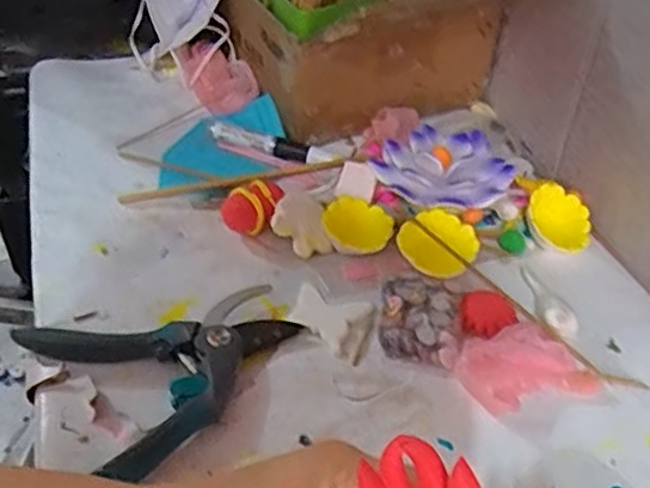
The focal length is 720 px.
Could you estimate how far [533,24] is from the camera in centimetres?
62.7

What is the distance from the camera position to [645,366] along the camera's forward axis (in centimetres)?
49.7

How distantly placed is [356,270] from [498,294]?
10.5 cm

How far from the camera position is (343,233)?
56.2cm

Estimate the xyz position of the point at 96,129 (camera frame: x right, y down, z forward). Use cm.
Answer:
(-21.5, -10.7, 66.6)

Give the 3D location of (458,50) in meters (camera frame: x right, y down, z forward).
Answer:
(0.121, -0.175, 0.664)

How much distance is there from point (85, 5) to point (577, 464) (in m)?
0.648

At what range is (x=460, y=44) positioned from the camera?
0.659m

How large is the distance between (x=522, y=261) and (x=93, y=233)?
337 millimetres

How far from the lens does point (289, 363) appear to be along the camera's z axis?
19.04 inches

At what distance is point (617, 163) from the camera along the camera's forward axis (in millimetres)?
566

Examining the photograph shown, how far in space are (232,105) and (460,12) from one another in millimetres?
222

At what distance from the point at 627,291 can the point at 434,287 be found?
14.9 cm

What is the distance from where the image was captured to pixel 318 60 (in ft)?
1.986

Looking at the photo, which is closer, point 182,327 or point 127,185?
point 182,327

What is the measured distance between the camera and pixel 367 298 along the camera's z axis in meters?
0.531

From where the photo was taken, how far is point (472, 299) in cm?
52.3

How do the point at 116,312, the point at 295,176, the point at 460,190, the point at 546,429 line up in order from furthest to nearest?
the point at 295,176, the point at 460,190, the point at 116,312, the point at 546,429

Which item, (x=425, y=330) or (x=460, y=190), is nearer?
(x=425, y=330)

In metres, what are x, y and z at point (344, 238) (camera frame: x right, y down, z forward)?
(0.015, -0.004, 0.562)

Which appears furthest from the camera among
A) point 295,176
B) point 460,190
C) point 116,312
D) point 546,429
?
point 295,176

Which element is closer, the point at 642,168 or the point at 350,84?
the point at 642,168

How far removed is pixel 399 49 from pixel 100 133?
0.930 feet
